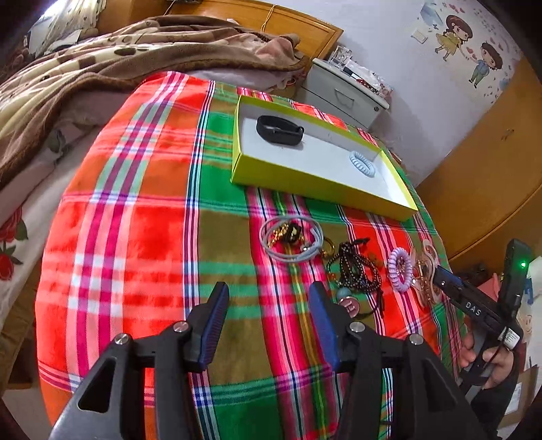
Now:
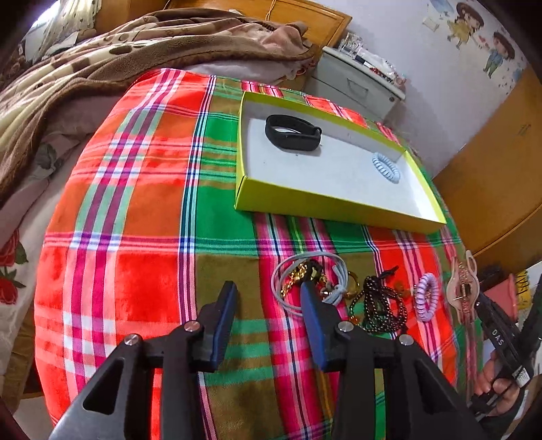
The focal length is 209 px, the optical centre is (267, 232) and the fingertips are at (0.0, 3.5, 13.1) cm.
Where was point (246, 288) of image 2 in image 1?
[238, 238]
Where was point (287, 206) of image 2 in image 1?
[274, 182]
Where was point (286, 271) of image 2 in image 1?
[271, 229]
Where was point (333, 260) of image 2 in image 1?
[311, 224]
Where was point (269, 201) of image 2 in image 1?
[260, 175]
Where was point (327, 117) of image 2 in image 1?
[310, 120]
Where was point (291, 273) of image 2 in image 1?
[275, 231]
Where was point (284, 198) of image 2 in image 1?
[272, 174]
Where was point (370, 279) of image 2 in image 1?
[344, 244]
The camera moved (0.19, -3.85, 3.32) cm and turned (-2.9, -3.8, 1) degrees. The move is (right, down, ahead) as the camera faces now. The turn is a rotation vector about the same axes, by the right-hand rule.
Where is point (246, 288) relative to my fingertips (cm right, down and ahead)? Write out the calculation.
Match in image 1: (238, 238)
Lens distortion: small
Corrected for the turn = (238, 238) rotated by (2.9, 3.8, -1) degrees = (252, 228)
Parallax in y = 228 − 288 = -60 px
Pixels from centre = 228 − 232 = -4 px
Depth = (focal length × move down − pixels from centre × move ahead) ÷ parallax = (209 × (-3.85) − (-4) × 3.32) ÷ (-60) = (-804.65 − (-13.28)) ÷ (-60) = -791.37 ÷ (-60) = 13.2 cm
Right of the camera = (x − centre x) × depth ÷ focal length = (246 − 267) × 13.2 ÷ 209 = -1.3 cm
Down from the camera = (y − centre y) × depth ÷ focal length = (288 − 232) × 13.2 ÷ 209 = 3.5 cm
From the fingertips = (right, down, depth) − fingertips = (-1.3, 3.5, 13.2) − (0.0, 3.5, 13.1) = (-1.3, 0.0, 0.1) cm
Between the fingers? yes
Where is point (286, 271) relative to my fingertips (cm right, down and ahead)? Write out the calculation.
Match in image 1: (271, 229)
Lens distortion: small
Corrected for the turn = (271, 229) rotated by (2.9, 3.8, -1) degrees = (285, 218)
Parallax in y = 218 − 271 = -53 px
Pixels from centre = 218 − 232 = -14 px
Depth = (focal length × move down − pixels from centre × move ahead) ÷ parallax = (209 × (-3.85) − (-14) × 3.32) ÷ (-53) = (-804.65 − (-46.48)) ÷ (-53) = -758.17 ÷ (-53) = 14.3 cm
Right of the camera = (x − centre x) × depth ÷ focal length = (286 − 267) × 14.3 ÷ 209 = 1.3 cm
Down from the camera = (y − centre y) × depth ÷ focal length = (271 − 232) × 14.3 ÷ 209 = 2.7 cm
From the fingertips = (right, down, depth) − fingertips = (1.3, 2.7, 14.3) − (0.0, 3.5, 13.1) = (1.3, -0.8, 1.2) cm
Between the fingers? maybe
